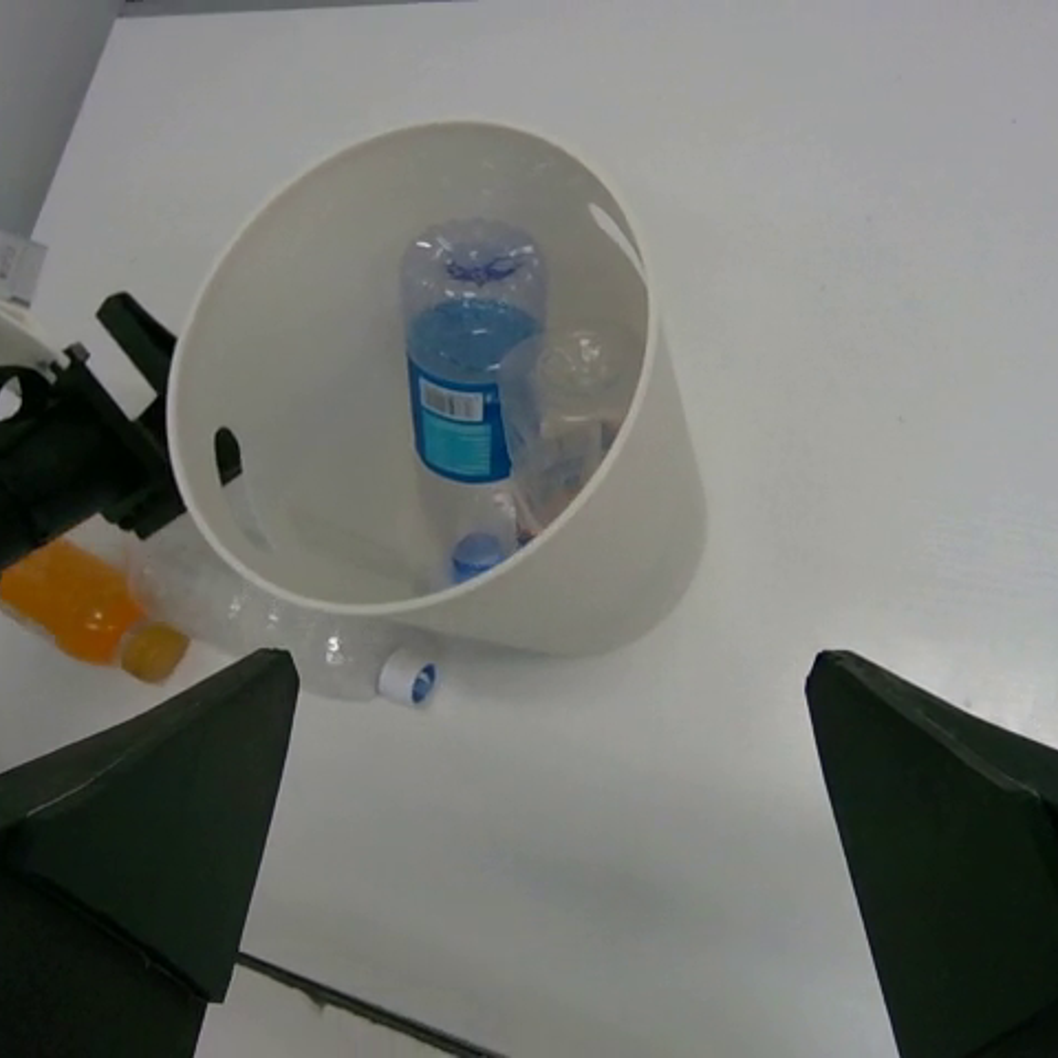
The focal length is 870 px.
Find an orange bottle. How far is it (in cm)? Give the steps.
Location: (60, 589)
Edge pixels: (66, 653), (119, 572)
Size in the image = sqrt((119 - 66)**2 + (653 - 572)**2) = 97 px
Real size ~ 5.7 cm
Depth = focal length * real size / size in the image = 870 * 5.7 / 97 = 51.1 cm
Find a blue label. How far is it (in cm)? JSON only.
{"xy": [457, 424], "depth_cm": 38.5}
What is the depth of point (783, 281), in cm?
52.8
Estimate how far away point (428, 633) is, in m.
0.535
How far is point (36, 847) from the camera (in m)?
0.076
